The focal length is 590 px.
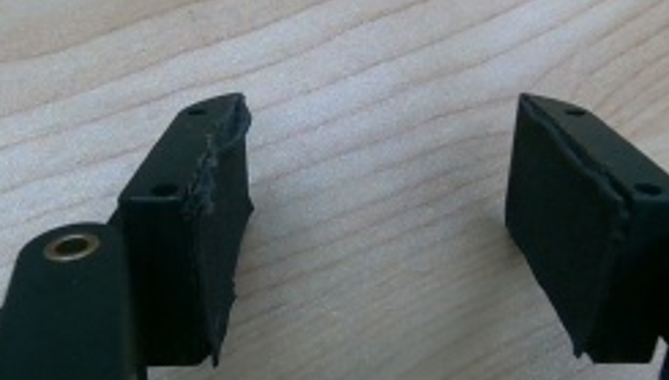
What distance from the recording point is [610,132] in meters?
0.083

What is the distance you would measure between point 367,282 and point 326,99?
38 mm

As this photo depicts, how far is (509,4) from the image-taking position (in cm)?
13.2

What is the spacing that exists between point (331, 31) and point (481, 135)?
0.039 meters

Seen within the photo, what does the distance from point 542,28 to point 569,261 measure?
6.7 cm

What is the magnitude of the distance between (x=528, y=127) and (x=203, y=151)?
50 mm

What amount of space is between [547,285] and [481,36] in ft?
0.202

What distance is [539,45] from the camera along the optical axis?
0.127 meters

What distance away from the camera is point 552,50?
127 millimetres

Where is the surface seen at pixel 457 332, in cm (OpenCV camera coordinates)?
(2.1, 2.4, 10.2)

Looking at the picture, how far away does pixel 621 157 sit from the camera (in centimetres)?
7.6

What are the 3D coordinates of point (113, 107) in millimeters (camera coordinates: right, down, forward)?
(-43, -16, 116)

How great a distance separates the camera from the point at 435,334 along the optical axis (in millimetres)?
102

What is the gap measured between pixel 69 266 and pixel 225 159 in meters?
0.027

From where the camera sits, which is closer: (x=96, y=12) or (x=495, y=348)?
(x=495, y=348)

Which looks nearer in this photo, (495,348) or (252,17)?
(495,348)

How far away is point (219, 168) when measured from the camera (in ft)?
0.271

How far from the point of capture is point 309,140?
115mm

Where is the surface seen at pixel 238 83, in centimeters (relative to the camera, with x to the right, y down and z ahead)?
(-1.9, -2.2, 12.0)

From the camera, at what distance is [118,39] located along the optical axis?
0.123 meters

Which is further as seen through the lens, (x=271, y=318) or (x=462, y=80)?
(x=462, y=80)
